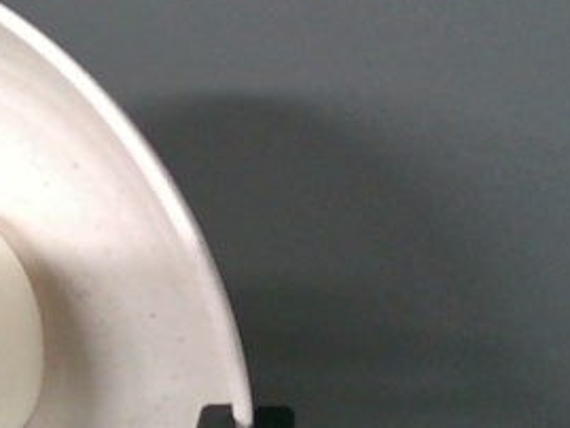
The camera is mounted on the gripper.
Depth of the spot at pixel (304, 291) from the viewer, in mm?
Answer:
approx. 273 mm
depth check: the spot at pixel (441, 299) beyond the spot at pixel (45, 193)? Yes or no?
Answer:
yes
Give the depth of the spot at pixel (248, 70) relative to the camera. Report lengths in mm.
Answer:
approx. 264 mm
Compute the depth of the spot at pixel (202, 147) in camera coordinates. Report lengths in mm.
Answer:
approx. 273 mm
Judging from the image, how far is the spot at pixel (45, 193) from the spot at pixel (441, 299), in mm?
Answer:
approx. 137 mm
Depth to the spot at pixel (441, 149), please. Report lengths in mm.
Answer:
approx. 254 mm
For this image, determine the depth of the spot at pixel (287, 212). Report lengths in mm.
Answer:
approx. 270 mm
